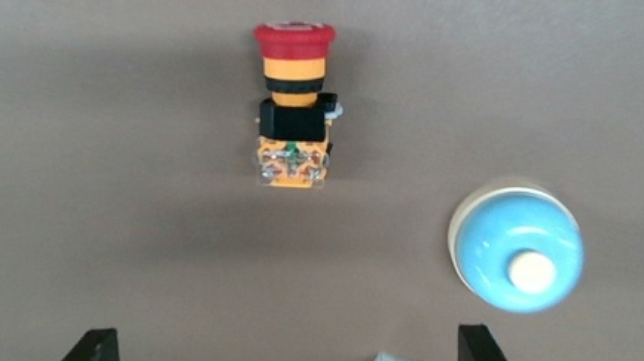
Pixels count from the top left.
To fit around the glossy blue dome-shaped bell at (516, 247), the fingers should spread 6.2 cm.
